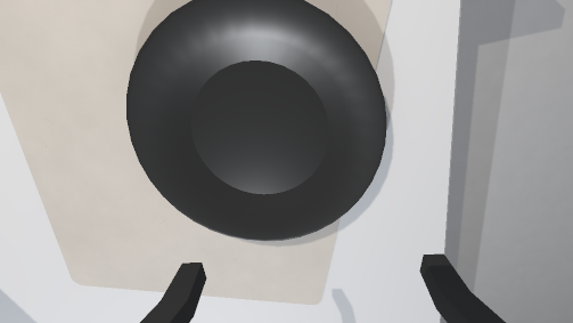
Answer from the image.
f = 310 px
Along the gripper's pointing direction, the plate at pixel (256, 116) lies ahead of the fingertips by 0.146m.
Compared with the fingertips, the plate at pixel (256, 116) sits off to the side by 0.040m left.
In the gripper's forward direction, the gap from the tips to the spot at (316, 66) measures 0.141m.
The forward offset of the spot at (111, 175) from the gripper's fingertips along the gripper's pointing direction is 0.149m.
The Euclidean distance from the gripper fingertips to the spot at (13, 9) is 0.270m.
